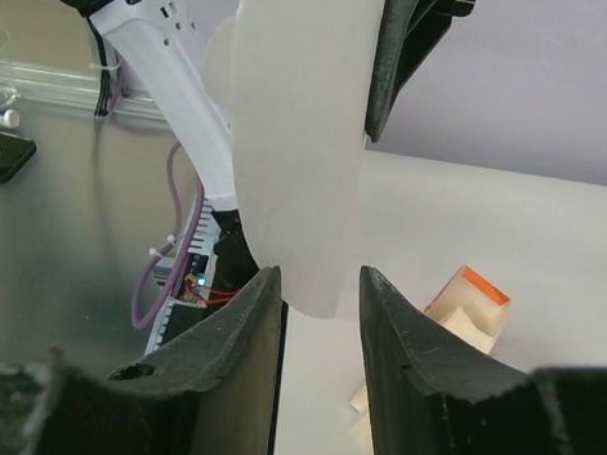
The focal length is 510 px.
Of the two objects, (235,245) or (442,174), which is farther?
(442,174)

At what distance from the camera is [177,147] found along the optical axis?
71.3 cm

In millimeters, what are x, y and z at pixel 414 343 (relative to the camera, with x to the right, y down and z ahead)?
(19, 20, 87)

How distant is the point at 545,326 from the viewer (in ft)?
1.932

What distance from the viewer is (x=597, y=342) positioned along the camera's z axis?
0.582 m

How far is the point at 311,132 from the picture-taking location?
142 millimetres

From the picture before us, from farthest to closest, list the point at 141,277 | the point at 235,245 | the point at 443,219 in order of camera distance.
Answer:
the point at 443,219 > the point at 141,277 > the point at 235,245

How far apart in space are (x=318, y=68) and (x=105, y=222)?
1.757 feet

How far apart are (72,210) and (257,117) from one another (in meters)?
0.566

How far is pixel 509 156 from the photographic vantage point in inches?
31.94

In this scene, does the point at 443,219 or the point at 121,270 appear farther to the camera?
the point at 443,219

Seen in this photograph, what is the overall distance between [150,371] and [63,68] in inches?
31.65

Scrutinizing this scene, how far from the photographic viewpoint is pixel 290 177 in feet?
0.459

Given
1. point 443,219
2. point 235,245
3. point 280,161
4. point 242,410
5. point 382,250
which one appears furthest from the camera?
point 443,219

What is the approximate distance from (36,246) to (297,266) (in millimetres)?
516

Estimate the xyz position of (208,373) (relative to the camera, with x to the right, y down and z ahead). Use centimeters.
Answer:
(-1.4, 2.1, 7.5)

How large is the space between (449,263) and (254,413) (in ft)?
1.895

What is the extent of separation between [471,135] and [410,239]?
0.245 metres

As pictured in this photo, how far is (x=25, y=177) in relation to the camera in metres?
0.645

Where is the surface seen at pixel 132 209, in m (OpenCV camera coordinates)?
(-0.211, -0.022, 0.630)

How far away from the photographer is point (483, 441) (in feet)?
0.143

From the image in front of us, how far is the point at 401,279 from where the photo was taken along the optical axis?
61.2 centimetres

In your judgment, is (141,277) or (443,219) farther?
(443,219)
